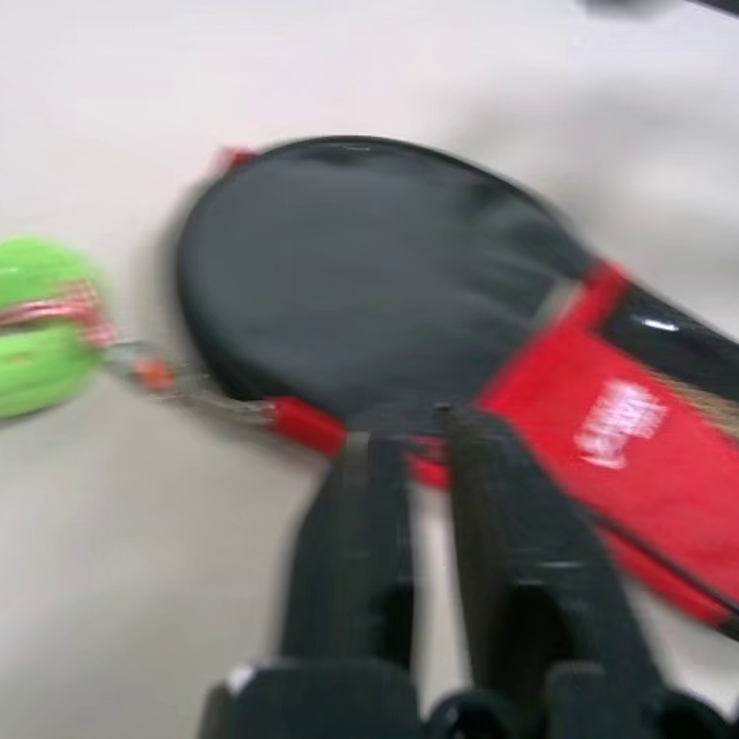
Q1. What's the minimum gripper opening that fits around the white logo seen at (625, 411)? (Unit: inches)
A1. 0.6 inches.

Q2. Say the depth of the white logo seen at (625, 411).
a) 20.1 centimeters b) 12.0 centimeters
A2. a

